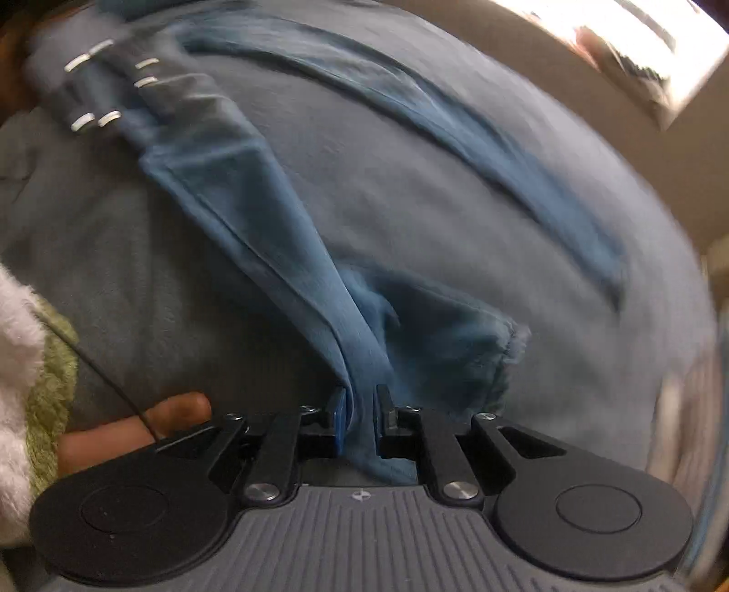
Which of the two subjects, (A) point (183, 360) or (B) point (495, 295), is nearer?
(A) point (183, 360)

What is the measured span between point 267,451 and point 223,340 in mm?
155

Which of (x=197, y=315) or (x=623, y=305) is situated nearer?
(x=197, y=315)

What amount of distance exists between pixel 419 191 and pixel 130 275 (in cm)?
26.7

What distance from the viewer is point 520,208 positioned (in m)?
0.347

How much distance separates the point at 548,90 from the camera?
101.1cm

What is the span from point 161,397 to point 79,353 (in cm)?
7.2

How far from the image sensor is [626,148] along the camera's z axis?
0.928 metres

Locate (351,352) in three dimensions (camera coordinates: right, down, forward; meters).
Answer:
(-0.006, 0.018, 0.165)

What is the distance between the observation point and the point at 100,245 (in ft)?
0.679

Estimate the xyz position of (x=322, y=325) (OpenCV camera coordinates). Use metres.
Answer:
(-0.020, 0.005, 0.167)

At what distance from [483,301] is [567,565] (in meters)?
0.253

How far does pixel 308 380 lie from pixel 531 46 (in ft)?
5.008

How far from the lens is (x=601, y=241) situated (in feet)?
1.223

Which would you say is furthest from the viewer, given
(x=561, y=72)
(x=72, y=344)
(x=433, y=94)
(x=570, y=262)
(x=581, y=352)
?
(x=561, y=72)

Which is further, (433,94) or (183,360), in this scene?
(433,94)

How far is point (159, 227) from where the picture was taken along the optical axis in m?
0.221

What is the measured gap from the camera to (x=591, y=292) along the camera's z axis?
32.1 cm

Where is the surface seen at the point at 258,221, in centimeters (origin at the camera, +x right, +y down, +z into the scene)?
(-6.1, -5.4, 18.4)

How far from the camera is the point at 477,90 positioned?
0.499 meters

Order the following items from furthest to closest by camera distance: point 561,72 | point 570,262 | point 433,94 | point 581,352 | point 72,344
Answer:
point 561,72 > point 433,94 > point 570,262 > point 581,352 > point 72,344

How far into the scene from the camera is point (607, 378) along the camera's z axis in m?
0.275

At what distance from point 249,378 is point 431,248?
0.179 meters
